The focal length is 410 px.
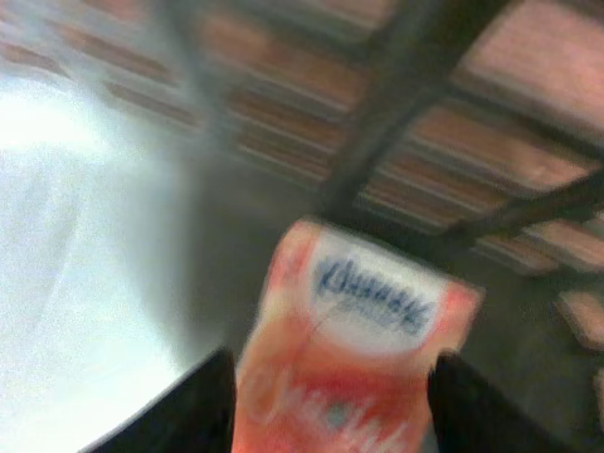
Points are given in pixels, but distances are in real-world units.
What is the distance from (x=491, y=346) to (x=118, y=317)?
113 millimetres

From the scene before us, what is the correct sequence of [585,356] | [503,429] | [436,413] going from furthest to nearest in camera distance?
[585,356], [436,413], [503,429]

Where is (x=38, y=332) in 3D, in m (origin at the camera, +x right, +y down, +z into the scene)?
(-0.078, 0.032, 0.126)

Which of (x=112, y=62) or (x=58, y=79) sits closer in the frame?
(x=112, y=62)

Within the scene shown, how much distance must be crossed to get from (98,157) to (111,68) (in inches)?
1.66

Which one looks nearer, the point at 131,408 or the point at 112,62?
the point at 112,62

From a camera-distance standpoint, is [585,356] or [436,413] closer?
[436,413]

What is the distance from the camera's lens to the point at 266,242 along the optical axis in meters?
0.12

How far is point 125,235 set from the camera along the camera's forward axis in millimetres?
126

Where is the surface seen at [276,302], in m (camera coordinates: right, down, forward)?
(-0.006, 0.019, 0.101)

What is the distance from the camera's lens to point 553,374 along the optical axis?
11.6 centimetres

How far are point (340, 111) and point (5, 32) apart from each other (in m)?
0.08

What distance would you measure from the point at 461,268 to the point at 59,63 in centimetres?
11.8

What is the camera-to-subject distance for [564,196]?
0.07m

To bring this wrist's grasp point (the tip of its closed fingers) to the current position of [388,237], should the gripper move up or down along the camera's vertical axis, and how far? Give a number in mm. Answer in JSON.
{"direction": "up", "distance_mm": 31}

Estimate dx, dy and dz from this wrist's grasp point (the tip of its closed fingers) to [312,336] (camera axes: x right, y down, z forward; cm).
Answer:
(-0.3, -0.8, 0.1)

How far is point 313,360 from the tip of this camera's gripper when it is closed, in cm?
0.4

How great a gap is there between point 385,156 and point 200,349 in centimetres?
8.3

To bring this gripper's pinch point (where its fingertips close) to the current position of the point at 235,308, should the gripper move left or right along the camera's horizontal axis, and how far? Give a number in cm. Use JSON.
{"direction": "left", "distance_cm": 2.6}

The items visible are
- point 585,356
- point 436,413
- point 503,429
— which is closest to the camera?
point 503,429

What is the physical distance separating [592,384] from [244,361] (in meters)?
0.10

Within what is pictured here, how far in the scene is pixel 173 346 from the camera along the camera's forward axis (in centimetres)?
12.5

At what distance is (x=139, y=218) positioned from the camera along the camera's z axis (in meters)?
0.13

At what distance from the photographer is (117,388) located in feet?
0.41

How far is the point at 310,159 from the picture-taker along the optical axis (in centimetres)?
9.7

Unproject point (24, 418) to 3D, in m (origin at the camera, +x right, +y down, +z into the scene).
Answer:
(-0.082, 0.057, 0.126)

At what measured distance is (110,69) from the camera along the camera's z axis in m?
0.09
